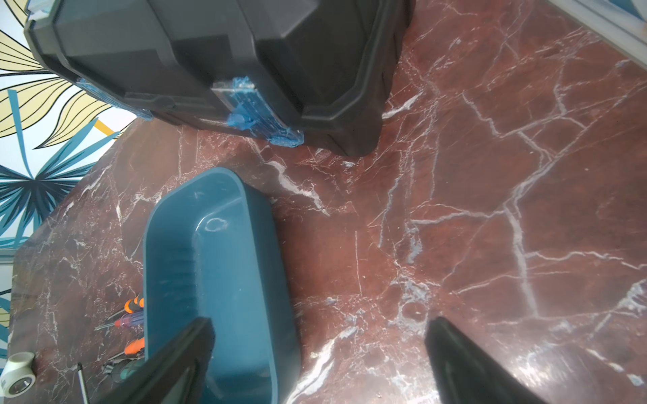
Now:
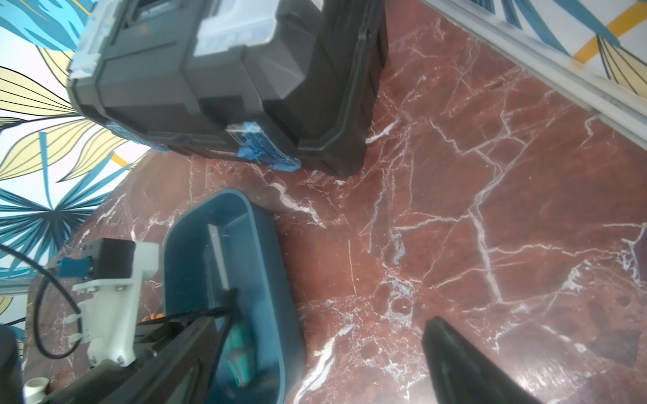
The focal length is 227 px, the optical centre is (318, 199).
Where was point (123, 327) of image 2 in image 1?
moved
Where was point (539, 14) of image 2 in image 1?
out of view
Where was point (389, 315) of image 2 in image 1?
[399, 321]
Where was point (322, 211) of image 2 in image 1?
[326, 196]
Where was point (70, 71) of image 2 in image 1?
[29, 12]
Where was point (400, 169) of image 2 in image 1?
[422, 151]
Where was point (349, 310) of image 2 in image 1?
[352, 310]
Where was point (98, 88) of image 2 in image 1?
[57, 31]
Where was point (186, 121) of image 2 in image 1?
[164, 78]
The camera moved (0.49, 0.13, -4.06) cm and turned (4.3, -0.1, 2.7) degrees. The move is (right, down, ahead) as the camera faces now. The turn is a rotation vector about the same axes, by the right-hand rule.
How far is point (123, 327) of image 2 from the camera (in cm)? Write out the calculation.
In image 1: it moved, so can't triangulate
Depth by eye ≈ 19.6 cm
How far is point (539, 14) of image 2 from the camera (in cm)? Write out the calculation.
In image 1: out of view, so can't triangulate
Depth by eye ≈ 26.6 cm
